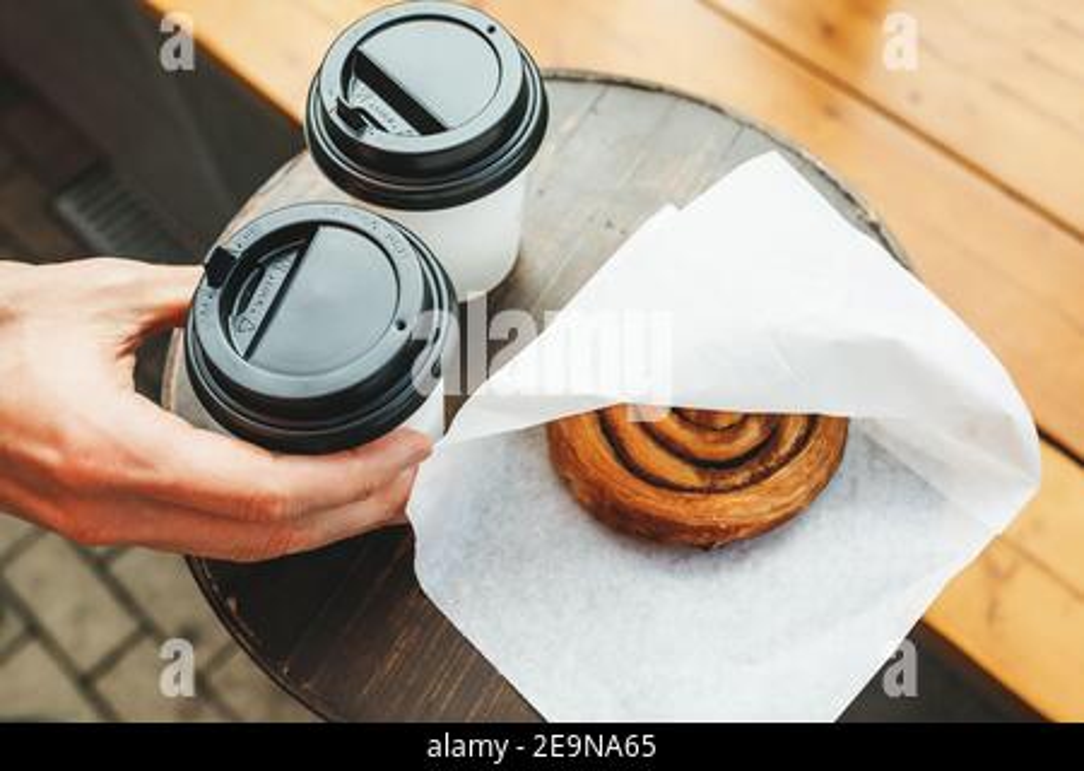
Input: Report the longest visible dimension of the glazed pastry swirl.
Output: Around 0.100 metres, longest side.
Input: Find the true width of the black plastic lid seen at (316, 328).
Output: Roughly 0.087 metres.
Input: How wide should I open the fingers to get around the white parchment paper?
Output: Around 0.204 metres, I'd say.
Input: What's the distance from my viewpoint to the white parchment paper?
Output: Its depth is about 0.544 metres.
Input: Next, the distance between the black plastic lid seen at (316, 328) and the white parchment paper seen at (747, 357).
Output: Around 0.148 metres, point to point.
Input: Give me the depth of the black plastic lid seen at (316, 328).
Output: Approximately 0.501 metres.
